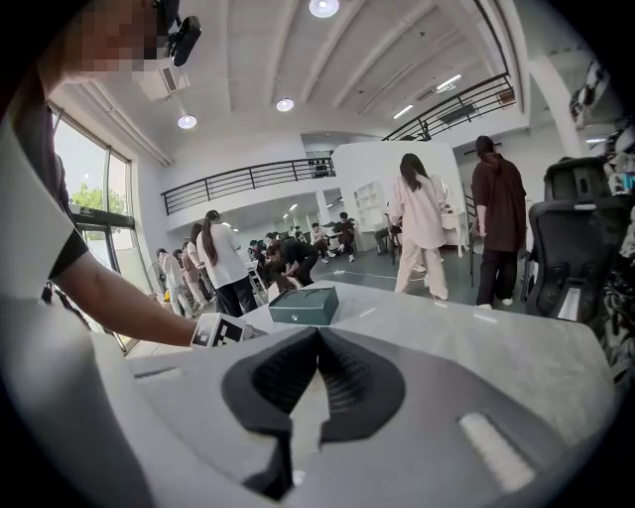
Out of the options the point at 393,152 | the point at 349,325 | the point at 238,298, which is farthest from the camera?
the point at 393,152

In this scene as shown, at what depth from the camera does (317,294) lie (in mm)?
580

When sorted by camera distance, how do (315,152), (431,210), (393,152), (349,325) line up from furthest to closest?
1. (315,152)
2. (393,152)
3. (431,210)
4. (349,325)

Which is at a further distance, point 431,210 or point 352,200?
point 352,200

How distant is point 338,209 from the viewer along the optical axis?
710.6 centimetres

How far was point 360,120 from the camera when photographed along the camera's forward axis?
5666 millimetres

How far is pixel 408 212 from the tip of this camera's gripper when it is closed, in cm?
151.5

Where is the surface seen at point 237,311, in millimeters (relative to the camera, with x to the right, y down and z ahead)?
(-1027, 743, 1700)

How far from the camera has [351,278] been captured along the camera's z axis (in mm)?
2805

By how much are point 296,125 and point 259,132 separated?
1.480m

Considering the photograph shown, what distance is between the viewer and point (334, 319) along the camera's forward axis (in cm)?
49.9

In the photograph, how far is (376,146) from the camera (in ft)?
10.956

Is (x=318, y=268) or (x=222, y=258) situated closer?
(x=222, y=258)

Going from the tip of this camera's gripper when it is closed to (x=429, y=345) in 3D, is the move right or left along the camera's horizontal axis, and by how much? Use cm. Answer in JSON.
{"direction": "right", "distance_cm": 27.3}

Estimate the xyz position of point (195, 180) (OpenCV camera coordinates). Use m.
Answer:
(-4.055, -2.417, 3.842)

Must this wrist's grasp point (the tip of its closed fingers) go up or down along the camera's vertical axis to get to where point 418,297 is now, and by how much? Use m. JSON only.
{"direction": "down", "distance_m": 0.110}

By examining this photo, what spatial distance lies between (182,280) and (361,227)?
17.302ft

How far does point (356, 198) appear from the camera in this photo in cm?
461.9

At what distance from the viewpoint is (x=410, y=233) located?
1323 mm

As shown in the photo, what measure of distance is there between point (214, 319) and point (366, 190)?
15.313 ft

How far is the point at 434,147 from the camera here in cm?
218.3

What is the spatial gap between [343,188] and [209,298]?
546.7cm

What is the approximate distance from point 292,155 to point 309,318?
19.480 feet

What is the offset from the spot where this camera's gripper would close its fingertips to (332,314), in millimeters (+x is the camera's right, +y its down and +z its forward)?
(61, 173, 421)

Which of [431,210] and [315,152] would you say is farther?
[315,152]

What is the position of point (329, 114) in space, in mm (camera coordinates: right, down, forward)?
(510, -6077, 5160)

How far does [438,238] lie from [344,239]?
266.6cm
